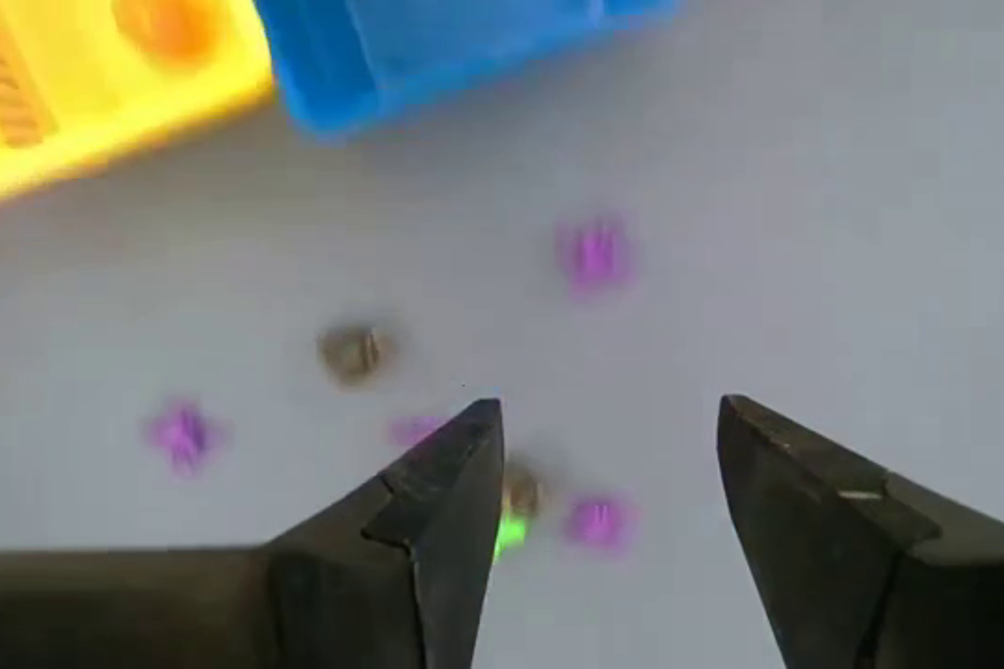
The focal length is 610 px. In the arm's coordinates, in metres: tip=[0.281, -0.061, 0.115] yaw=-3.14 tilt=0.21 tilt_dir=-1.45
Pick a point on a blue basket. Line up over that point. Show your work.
Blue basket: pixel (370, 54)
Going straight down, the gripper lands at: (586, 333)
Error right in the picture ≈ -0.076 m
Error up in the picture ≈ 0.098 m
Picture right, in the arm's axes = (cos(yaw), sin(yaw)) = (cos(-3.14), sin(-3.14)) = (-1.000, -0.002)
Picture up, in the arm's axes = (-sin(yaw), cos(yaw)) = (0.002, -1.000)
Move = error right × picture right + error up × picture up = -0.076 × (-1.000, -0.002) + 0.098 × (0.002, -1.000) = (0.076, -0.098) m
Target = tip + move = (0.281, -0.061) + (0.076, -0.098) = (0.357, -0.159) m
Distance to move = √(0.076² + (-0.098)²) = 0.124 m
Lined up before moving (within 0.02 m)? 0.124 ≥ 0.02, so no
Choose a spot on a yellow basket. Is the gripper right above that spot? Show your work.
Yellow basket: pixel (93, 75)
Going straight down, the gripper lands at: (586, 333)
Error right in the picture ≈ -0.174 m
Error up in the picture ≈ 0.091 m
Picture right, in the arm's axes = (cos(yaw), sin(yaw)) = (cos(-3.14), sin(-3.14)) = (-1.000, -0.002)
Picture up, in the arm's axes = (-sin(yaw), cos(yaw)) = (0.002, -1.000)
Move = error right × picture right + error up × picture up = -0.174 × (-1.000, -0.002) + 0.091 × (0.002, -1.000) = (0.174, -0.091) m
Target = tip + move = (0.281, -0.061) + (0.174, -0.091) = (0.455, -0.152) m
Distance to move = √(0.174² + (-0.091)²) = 0.196 m
Lined up (within 0.02 m)? 0.196 ≥ 0.02, so no
